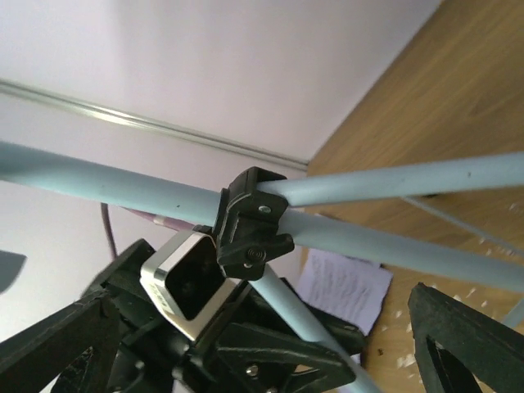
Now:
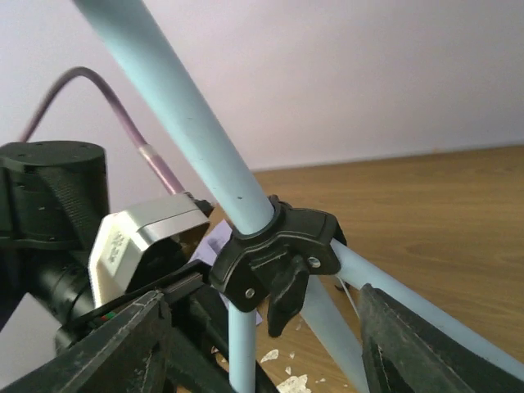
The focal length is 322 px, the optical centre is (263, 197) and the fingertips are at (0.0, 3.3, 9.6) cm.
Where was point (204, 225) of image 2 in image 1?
[203, 240]
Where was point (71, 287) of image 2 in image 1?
[184, 342]
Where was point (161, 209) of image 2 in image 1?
[167, 249]
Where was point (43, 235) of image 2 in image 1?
[145, 319]
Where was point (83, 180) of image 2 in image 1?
[136, 268]
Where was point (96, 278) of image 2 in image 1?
[175, 323]
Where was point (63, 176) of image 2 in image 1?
[122, 275]
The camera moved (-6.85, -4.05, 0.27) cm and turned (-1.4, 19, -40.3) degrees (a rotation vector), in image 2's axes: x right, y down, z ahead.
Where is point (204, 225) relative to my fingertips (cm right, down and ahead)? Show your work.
Match in image 1: (203, 240)
Lens distortion: small
Corrected for the turn = (203, 240) rotated by (1.4, -19, 40.3) degrees = (76, 143)
Shift in x = 76 - 204 = -128 px
Pixels from centre = 76 - 263 = -187 px
Depth = (focal length · move right - pixels from centre · move ahead) / shift = (322 · (-6.85) - (-187) · 0.27) / (-128) = (-2205.7 - (-50.49)) / (-128) = -2155.21 / (-128) = 16.8 cm
Right of the camera = (x - centre x) · depth / focal length = (204 - 263) · 16.8 / 322 = -3.1 cm
Down from the camera = (y - centre y) · depth / focal length = (225 - 197) · 16.8 / 322 = 1.5 cm
From the fingertips = (right, down, depth) - fingertips = (-3.1, 1.5, 16.8) - (0.0, 3.3, 9.6) = (-3.1, -1.8, 7.2) cm
Is that point where the fingertips would close? no
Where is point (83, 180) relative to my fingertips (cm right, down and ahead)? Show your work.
Match in image 1: (136, 268)
Lens distortion: small
Corrected for the turn = (136, 268) rotated by (1.4, -19, 40.3) degrees = (-22, 112)
Shift in x = -22 - 83 = -105 px
Pixels from centre = -22 - 263 = -285 px
Depth = (focal length · move right - pixels from centre · move ahead) / shift = (322 · (-6.85) - (-285) · 0.27) / (-105) = (-2205.7 - (-76.95)) / (-105) = -2128.75 / (-105) = 20.3 cm
Right of the camera ≈ -11.5 cm
Down from the camera ≈ -1.1 cm
From the fingertips = (right, down, depth) - fingertips = (-11.5, -1.1, 20.3) - (0.0, 3.3, 9.6) = (-11.5, -4.4, 10.7) cm
Is that point where the fingertips would close? no
